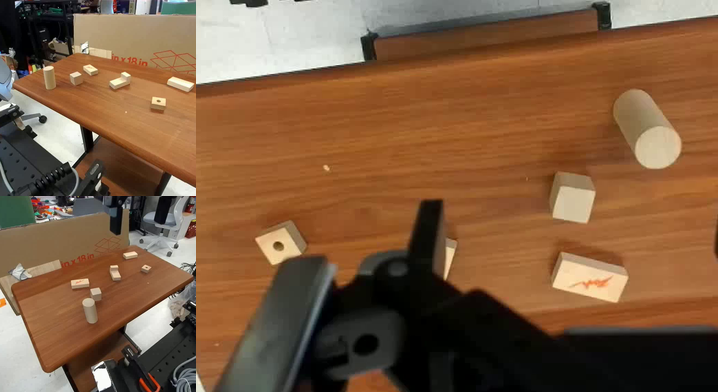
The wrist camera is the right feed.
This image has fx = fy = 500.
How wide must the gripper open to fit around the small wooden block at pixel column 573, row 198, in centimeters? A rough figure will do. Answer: Approximately 3 centimeters.
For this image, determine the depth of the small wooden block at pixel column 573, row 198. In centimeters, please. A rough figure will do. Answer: That's 40 centimeters.
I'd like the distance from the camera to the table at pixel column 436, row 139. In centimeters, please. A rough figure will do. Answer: The camera is 41 centimeters from the table at pixel column 436, row 139.
